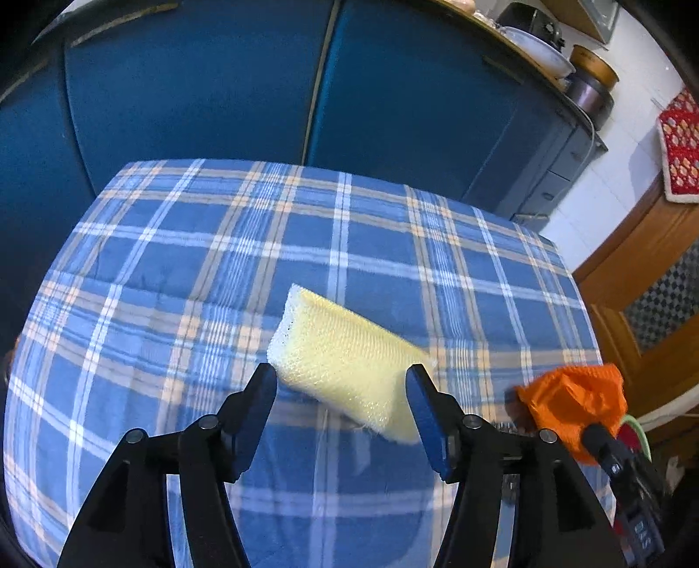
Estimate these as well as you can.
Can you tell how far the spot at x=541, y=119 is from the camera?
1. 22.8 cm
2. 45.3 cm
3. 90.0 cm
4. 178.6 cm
2.
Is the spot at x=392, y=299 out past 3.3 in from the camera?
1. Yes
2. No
1.
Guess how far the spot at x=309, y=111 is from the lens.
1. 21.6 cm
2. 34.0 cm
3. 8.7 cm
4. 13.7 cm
2.
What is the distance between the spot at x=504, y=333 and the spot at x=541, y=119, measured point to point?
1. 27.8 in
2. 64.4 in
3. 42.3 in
1.
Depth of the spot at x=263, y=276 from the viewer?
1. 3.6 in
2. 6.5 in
2.
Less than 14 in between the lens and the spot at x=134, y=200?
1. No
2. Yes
2.
